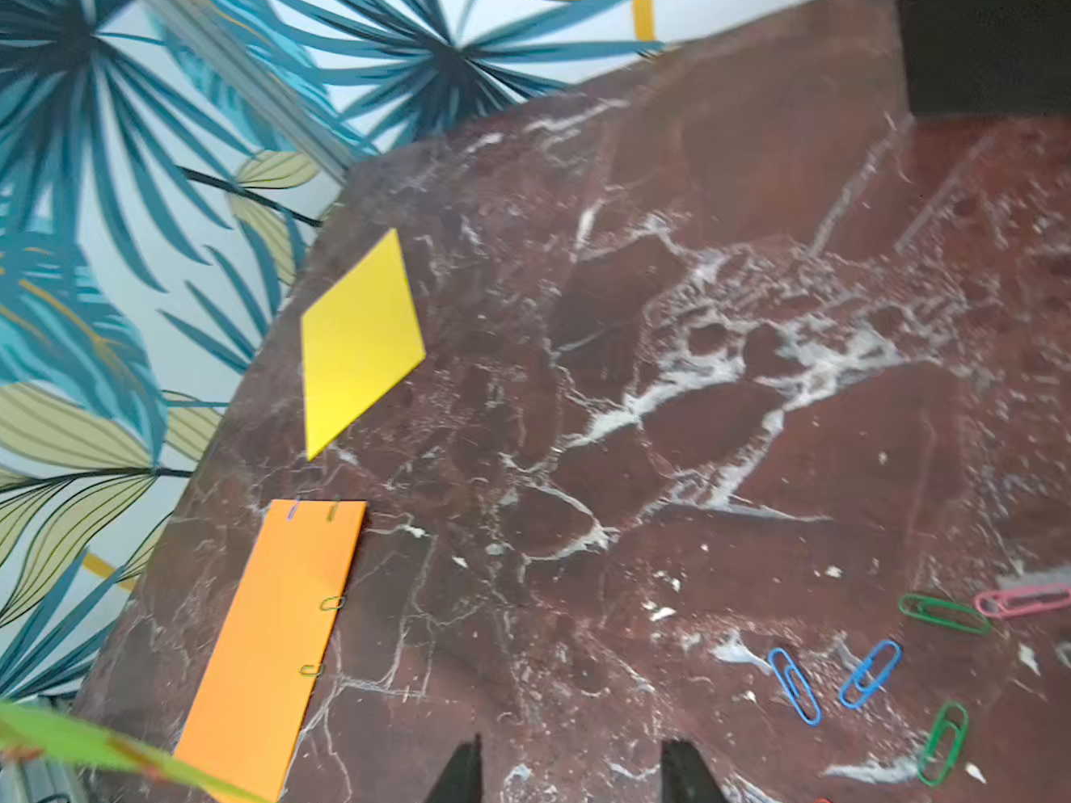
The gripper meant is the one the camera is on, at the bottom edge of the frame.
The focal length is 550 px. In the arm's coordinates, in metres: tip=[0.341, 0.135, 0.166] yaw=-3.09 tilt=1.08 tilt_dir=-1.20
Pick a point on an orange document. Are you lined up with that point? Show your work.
Orange document: pixel (275, 652)
Spot straight below the gripper: (773, 789)
Offset right in the picture ≈ -0.355 m
Offset up in the picture ≈ 0.083 m
Picture right, in the arm's axes = (cos(yaw), sin(yaw)) = (cos(-3.09), sin(-3.09)) = (-0.999, -0.052)
Picture up, in the arm's axes = (-sin(yaw), cos(yaw)) = (0.052, -0.999)
Move = offset right × picture right + offset up × picture up = -0.355 × (-0.999, -0.052) + 0.083 × (0.052, -0.999) = (0.359, -0.064) m
Goal = tip + move = (0.341, 0.135) + (0.359, -0.064) = (0.700, 0.071) m
Distance to move = √(0.359² + (-0.064)²) = 0.365 m
Lined up (within 0.02 m)? 0.365 ≥ 0.02, so no
